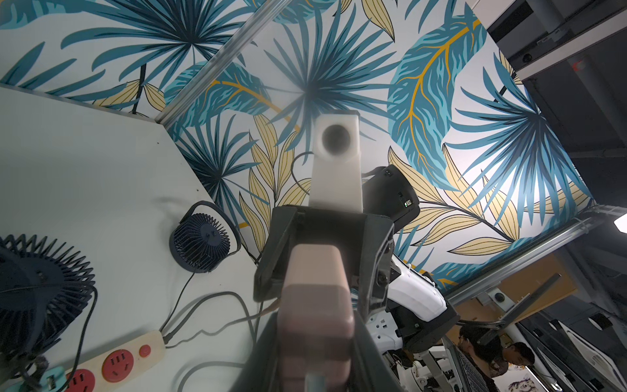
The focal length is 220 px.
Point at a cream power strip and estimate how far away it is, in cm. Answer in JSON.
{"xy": [101, 374], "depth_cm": 28.6}
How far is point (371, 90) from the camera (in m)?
0.668
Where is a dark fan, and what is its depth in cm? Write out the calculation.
Pixel: (199, 240)
Opposite edges: (184, 216), (219, 262)
Apparent size = sqrt((219 - 184)^2 + (262 - 216)^2) = 58 px
Real size: about 13.5 cm
Distance = focal length * real size / apparent size = 220 * 13.5 / 58 = 51.2 cm
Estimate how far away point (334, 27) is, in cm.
66.9
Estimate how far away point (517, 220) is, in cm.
64.8
